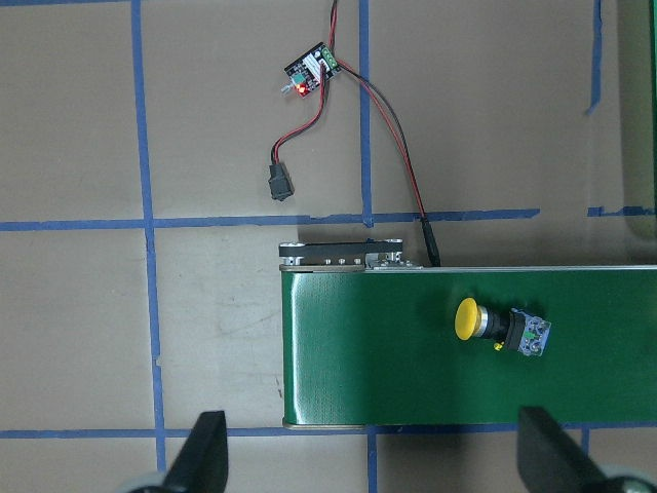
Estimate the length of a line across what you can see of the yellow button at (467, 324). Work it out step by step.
Physical span ≈ 3.7 cm
Opposite edges: (467, 298), (467, 339)
Span in pixels = 339 - 298 = 41 px
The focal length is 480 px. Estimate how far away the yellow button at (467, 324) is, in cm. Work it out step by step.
Depth = focal length × physical span / span in pixels = 480 × 3.7 / 41 = 43.3 cm
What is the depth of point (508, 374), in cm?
45.2
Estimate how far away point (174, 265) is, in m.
0.525
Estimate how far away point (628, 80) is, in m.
0.499
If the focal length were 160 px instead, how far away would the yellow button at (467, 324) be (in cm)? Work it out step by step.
Depth = focal length × physical span / span in pixels = 160 × 3.7 / 41 = 14.4 cm
